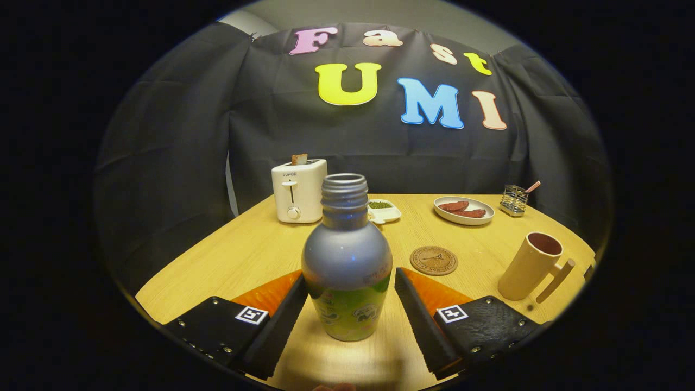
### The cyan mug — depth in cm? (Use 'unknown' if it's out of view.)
unknown

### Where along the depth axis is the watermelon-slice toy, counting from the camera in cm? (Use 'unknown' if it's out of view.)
unknown

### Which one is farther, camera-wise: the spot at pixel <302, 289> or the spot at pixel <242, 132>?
the spot at pixel <242, 132>

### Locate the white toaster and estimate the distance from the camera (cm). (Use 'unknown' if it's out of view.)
<298, 190>, 39.9 centimeters

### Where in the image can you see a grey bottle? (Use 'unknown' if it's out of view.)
<346, 260>

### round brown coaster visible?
Yes.

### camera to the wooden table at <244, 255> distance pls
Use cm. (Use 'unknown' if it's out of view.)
Depth: 29.3 centimeters.

